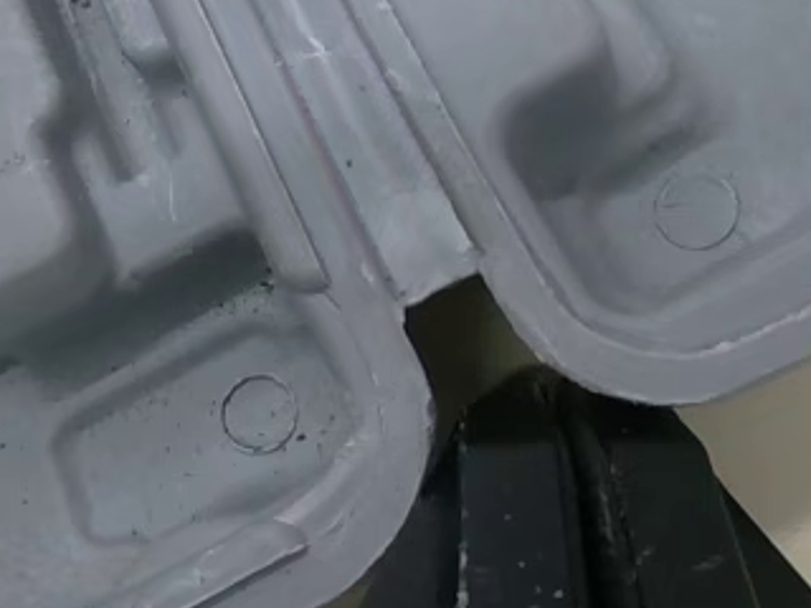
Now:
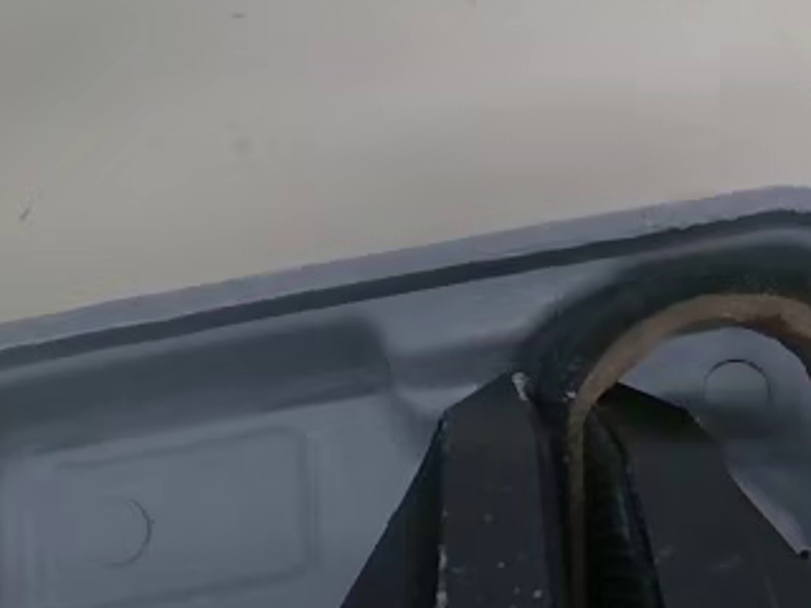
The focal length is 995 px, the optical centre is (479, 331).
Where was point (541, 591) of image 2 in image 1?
on the gripper
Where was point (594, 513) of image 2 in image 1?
on the gripper
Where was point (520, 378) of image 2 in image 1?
on the gripper
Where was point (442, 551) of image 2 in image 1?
on the gripper
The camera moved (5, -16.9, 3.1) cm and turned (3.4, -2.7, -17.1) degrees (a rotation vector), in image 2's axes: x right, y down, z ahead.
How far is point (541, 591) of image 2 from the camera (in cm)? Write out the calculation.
Match in image 1: it moves with the camera, so can't triangulate
Depth ≈ 6.3 cm
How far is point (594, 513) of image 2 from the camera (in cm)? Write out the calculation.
Match in image 1: it moves with the camera, so can't triangulate
Depth ≈ 8.2 cm
